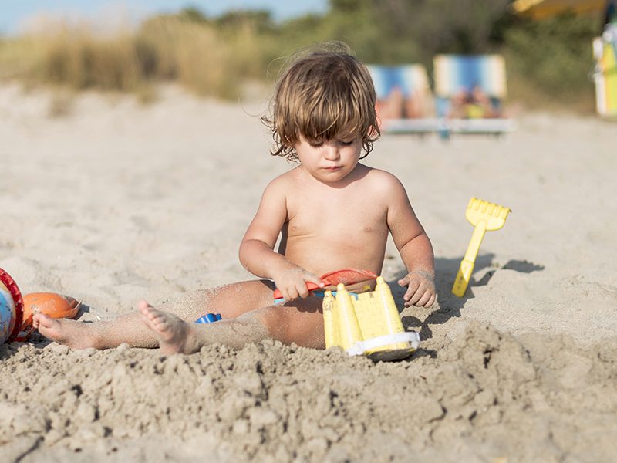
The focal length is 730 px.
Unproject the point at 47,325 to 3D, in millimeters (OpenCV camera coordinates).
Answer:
(-792, 284, 2225)

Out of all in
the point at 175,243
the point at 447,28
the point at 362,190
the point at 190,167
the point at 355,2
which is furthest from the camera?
the point at 355,2

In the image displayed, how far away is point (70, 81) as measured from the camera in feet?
35.3

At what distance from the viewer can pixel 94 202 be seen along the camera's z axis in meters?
4.51

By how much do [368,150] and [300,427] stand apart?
1.17 meters

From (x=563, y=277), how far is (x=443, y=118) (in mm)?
6960

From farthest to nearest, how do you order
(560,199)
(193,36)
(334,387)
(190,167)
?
(193,36)
(190,167)
(560,199)
(334,387)

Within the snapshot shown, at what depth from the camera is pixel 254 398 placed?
1771 mm

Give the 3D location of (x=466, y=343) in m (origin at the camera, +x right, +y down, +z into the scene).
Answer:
(0.44, 0.31, 2.01)

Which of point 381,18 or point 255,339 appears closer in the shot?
point 255,339

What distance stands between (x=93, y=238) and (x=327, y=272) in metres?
1.74

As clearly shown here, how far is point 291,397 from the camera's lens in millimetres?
1799

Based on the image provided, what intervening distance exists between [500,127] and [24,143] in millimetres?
5921

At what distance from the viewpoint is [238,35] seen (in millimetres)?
13055

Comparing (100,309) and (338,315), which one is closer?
(338,315)

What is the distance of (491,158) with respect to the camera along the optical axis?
6.52m

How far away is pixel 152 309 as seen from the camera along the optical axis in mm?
1949

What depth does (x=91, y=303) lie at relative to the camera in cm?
287

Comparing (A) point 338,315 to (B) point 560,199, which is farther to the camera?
(B) point 560,199

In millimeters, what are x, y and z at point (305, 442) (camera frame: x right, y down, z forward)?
(-6, 483, 1679)

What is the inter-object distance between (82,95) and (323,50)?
8.76m

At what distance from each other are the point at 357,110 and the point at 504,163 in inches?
158

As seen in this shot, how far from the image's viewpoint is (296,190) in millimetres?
2547
